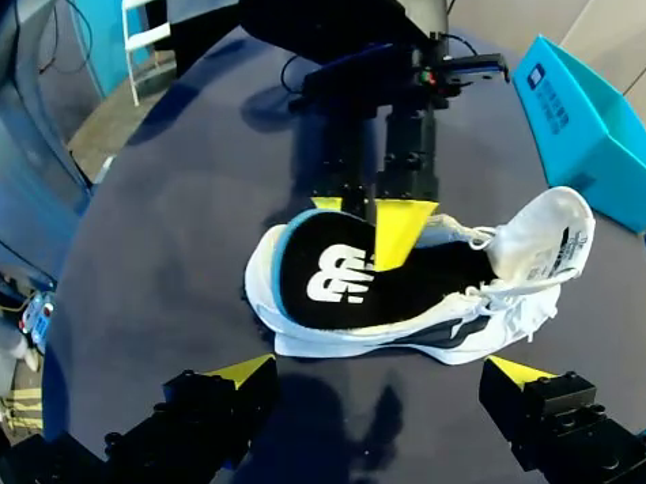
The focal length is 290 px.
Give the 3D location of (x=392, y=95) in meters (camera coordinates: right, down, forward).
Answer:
(0.032, -0.075, 0.129)

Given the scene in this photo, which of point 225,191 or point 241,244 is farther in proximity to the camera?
point 225,191

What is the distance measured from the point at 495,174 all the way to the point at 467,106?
152 millimetres

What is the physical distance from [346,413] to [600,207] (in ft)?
1.670

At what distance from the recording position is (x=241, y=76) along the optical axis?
40.1cm

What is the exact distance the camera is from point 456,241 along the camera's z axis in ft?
0.600

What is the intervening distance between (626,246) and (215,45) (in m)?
0.896

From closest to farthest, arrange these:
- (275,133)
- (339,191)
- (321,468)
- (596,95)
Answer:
(339,191)
(321,468)
(275,133)
(596,95)

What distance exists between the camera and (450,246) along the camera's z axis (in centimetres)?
18.4

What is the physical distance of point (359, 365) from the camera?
0.755 feet

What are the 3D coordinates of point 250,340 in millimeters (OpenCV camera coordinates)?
(-66, 85, 237)

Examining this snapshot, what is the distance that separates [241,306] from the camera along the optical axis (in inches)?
9.84

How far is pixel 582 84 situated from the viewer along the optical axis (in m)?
0.399

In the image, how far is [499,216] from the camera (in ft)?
0.997

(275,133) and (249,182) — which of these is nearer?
(249,182)

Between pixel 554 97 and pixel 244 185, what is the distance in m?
0.508

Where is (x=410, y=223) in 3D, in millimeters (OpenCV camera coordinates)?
(42, -9, 135)

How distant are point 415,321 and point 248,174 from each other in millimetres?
244

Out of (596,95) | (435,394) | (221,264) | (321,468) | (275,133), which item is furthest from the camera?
(596,95)

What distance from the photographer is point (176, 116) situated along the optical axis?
359 mm

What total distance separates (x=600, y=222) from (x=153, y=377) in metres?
0.665

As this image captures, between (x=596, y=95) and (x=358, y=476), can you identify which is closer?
(x=358, y=476)

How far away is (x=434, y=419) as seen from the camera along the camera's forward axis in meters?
0.207
